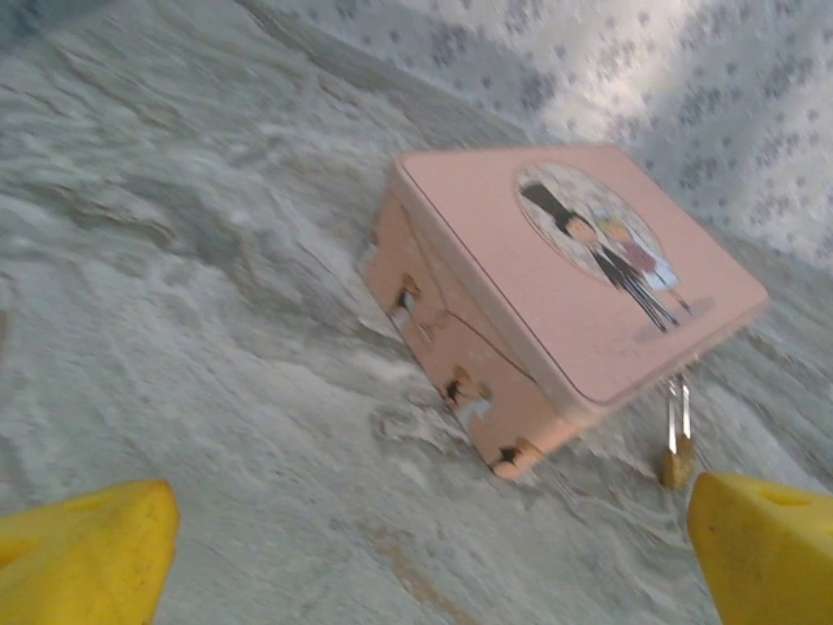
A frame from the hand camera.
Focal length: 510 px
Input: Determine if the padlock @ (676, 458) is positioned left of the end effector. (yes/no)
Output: No
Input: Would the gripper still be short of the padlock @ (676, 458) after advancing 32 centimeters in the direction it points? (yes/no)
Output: No
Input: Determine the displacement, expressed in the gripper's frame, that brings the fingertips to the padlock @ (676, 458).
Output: 15.5 centimeters to the right; 14.7 centimeters down; 18.0 centimeters forward
